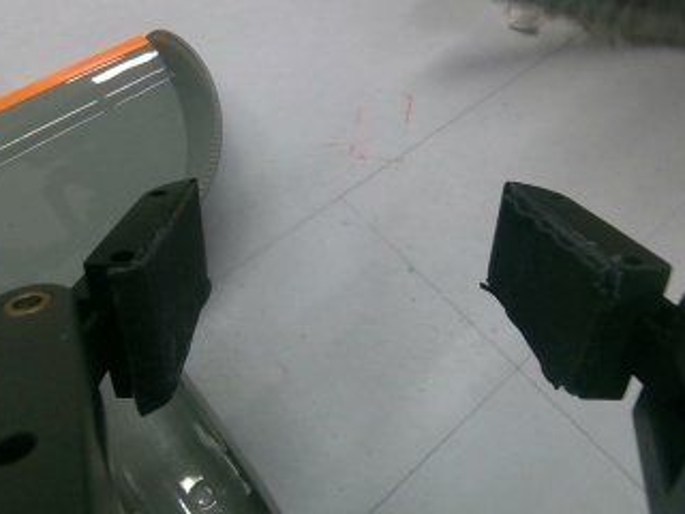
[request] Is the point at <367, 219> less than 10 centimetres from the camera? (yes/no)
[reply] no
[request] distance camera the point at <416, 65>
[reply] ~23.4 centimetres
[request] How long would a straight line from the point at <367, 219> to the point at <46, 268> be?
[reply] ~12.6 centimetres
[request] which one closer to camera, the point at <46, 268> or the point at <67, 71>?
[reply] the point at <46, 268>
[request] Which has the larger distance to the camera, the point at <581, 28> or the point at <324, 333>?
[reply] the point at <581, 28>
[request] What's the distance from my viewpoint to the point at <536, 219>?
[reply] ~9.5 centimetres
